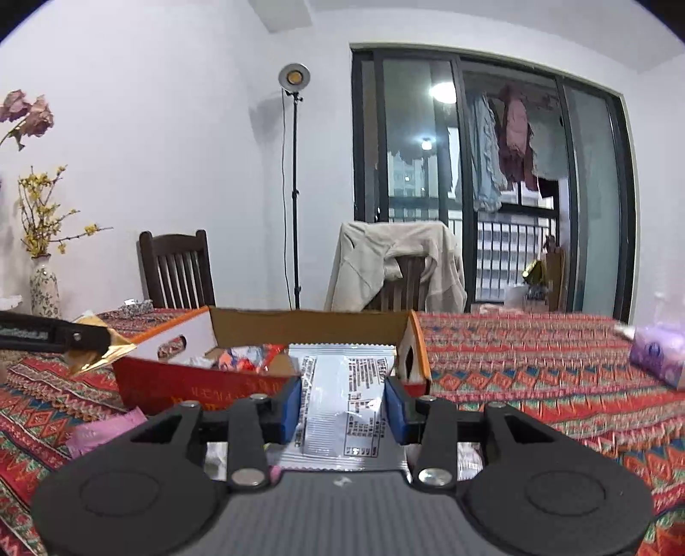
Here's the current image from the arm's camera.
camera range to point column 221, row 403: 10 inches
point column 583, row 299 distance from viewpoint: 79 inches
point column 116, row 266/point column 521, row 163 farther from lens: point column 521, row 163
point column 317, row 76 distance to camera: 68 inches
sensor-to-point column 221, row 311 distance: 20 inches
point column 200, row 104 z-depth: 44 inches
